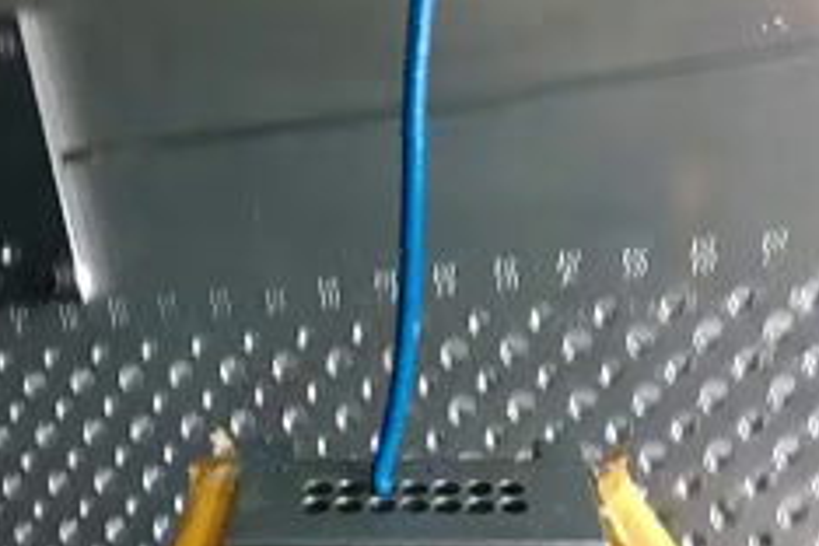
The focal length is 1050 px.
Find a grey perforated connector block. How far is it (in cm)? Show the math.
Position in the image: (477, 544)
Endpoints: (229, 533), (603, 533)
Span in pixels = 603 − 229 = 374 px
Real span ≈ 4.0 cm
Depth = focal length × real span ÷ span in pixels = 1050 × 4.0 ÷ 374 = 11.2 cm
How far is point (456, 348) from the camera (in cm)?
34.3
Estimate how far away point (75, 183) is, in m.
0.362
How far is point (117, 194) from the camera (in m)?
0.359
